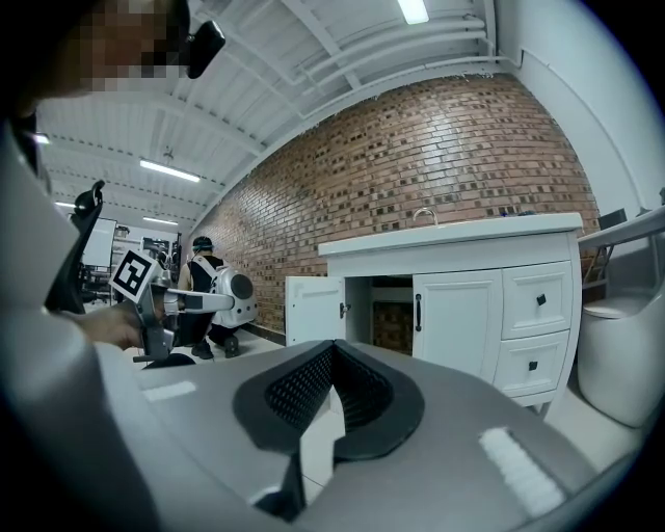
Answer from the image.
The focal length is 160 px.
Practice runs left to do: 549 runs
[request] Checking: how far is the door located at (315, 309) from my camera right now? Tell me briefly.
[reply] The camera is 0.485 meters from the door located at (315, 309).
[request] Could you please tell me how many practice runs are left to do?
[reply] There are 549 practice runs left to do.
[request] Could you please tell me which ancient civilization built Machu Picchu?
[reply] The Inca
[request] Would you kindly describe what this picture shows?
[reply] A wide-angle view past a dark gripper shows a white cabinet with a faucet on top against a brick wall, with a person and white robotic equipment in the background.
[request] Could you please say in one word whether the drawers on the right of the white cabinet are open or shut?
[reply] Shut
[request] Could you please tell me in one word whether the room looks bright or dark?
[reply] Bright
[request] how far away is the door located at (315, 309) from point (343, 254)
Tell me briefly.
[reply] I get 0.232 meters.
